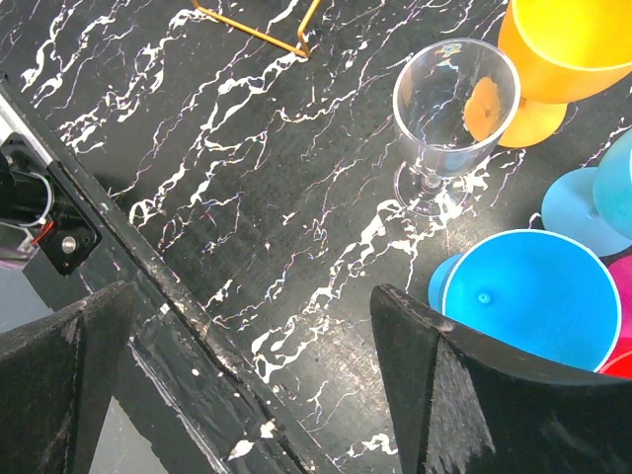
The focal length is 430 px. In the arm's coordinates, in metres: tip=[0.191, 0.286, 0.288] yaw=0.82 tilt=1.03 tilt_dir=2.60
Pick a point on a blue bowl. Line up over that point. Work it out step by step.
Blue bowl: pixel (528, 285)
Where the gripper would land: (355, 292)
Error right in the image ≈ 0.127 m
Error up in the image ≈ 0.003 m
Image right, in the arm's axes = (cos(yaw), sin(yaw)) = (cos(0.82), sin(0.82)) = (0.682, 0.731)
Image up, in the arm's axes = (-sin(yaw), cos(yaw)) = (-0.731, 0.682)
Move = error right × image right + error up × image up = 0.127 × (0.682, 0.731) + 0.003 × (-0.731, 0.682) = (0.084, 0.095) m
Target = tip + move = (0.191, 0.286) + (0.084, 0.095) = (0.275, 0.381) m
Distance to move = √(0.084² + 0.095²) = 0.127 m
Lined up before moving (within 0.02 m)? 0.127 ≥ 0.02, so no
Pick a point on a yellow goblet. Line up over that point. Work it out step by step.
Yellow goblet: pixel (575, 43)
Where the gripper would land: (355, 292)
Error right in the image ≈ 0.166 m
Error up in the image ≈ 0.168 m
Image right, in the arm's axes = (cos(yaw), sin(yaw)) = (cos(0.82), sin(0.82)) = (0.682, 0.731)
Image up, in the arm's axes = (-sin(yaw), cos(yaw)) = (-0.731, 0.682)
Move = error right × image right + error up × image up = 0.166 × (0.682, 0.731) + 0.168 × (-0.731, 0.682) = (-0.010, 0.236) m
Target = tip + move = (0.191, 0.286) + (-0.010, 0.236) = (0.181, 0.522) m
Distance to move = √((-0.010)² + 0.236²) = 0.236 m
Lined up before moving (within 0.02 m)? 0.236 ≥ 0.02, so no
